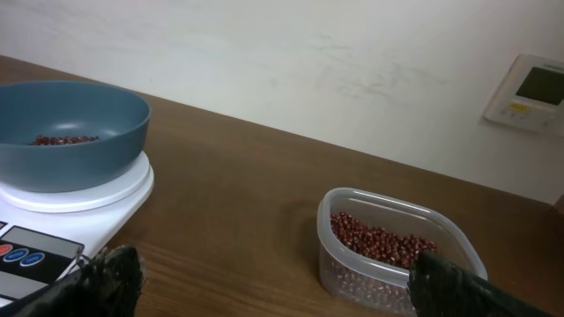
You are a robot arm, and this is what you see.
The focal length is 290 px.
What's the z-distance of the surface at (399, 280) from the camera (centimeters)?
23.8 centimeters or so.

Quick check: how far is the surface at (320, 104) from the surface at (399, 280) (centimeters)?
Best guess: 41.8 centimeters.

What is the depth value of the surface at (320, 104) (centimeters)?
Around 59.7 centimeters.

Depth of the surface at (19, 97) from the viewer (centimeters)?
Around 32.0 centimeters.

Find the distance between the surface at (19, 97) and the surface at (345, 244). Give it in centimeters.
Somewhere around 39.8 centimeters.

